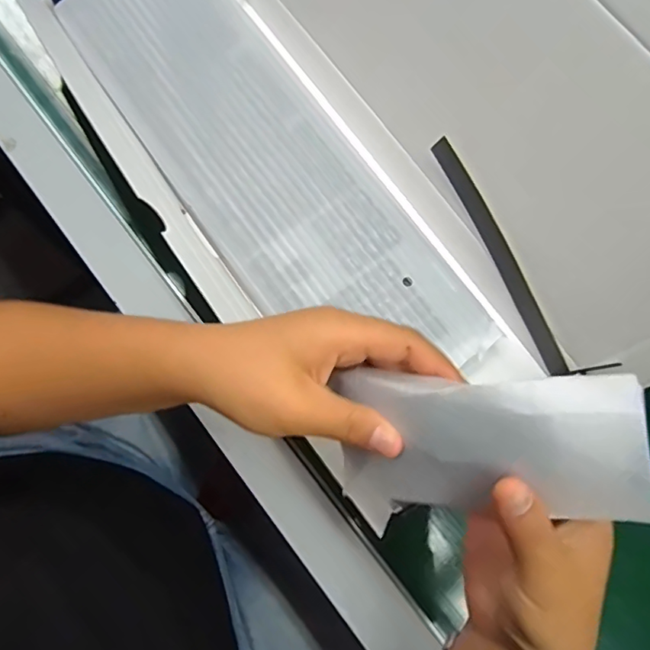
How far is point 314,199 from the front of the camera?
0.418 meters

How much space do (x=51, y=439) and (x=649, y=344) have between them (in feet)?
1.620

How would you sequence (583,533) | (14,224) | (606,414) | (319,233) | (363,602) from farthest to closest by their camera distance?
(14,224)
(319,233)
(363,602)
(583,533)
(606,414)

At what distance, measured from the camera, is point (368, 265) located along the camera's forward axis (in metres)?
0.408

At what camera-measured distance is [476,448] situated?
22.1 cm

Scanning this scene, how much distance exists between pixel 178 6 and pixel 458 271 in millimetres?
331

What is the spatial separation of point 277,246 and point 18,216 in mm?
819

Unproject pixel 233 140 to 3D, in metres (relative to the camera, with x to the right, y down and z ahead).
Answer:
(-0.077, -0.154, 0.431)

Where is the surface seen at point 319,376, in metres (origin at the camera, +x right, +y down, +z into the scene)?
(-0.003, 0.024, 0.246)

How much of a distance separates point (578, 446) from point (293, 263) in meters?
0.252

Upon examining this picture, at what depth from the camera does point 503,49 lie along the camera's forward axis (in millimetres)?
454

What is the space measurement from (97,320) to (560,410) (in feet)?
0.788

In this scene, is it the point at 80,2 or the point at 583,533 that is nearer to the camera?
the point at 583,533

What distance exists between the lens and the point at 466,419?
0.723ft

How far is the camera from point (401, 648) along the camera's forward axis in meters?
0.338

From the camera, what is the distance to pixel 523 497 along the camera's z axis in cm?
21.3

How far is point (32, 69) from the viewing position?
45.4 cm

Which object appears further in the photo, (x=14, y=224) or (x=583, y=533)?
(x=14, y=224)

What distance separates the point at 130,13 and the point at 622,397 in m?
0.473

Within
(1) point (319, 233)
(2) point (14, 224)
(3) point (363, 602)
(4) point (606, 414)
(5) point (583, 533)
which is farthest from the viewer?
(2) point (14, 224)

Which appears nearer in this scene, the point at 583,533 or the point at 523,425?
the point at 523,425

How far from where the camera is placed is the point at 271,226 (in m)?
0.413

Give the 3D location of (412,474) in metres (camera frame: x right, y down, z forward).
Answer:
(0.040, 0.069, 0.245)
